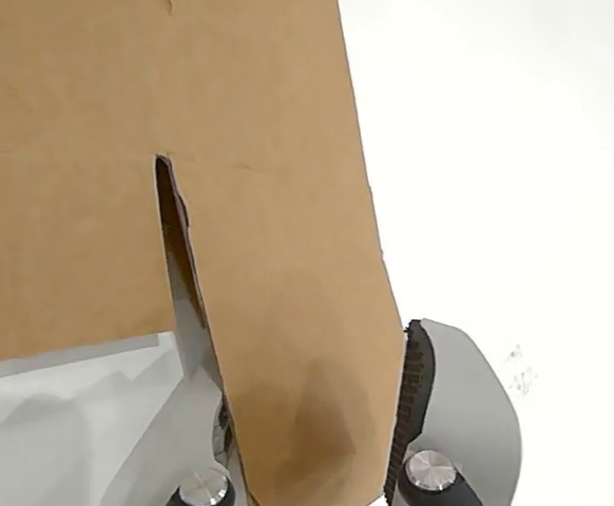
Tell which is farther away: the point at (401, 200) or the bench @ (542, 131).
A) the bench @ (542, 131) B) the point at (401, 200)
A)
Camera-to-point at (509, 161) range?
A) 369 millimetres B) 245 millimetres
B)
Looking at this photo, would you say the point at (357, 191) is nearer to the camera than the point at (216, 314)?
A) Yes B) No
B)
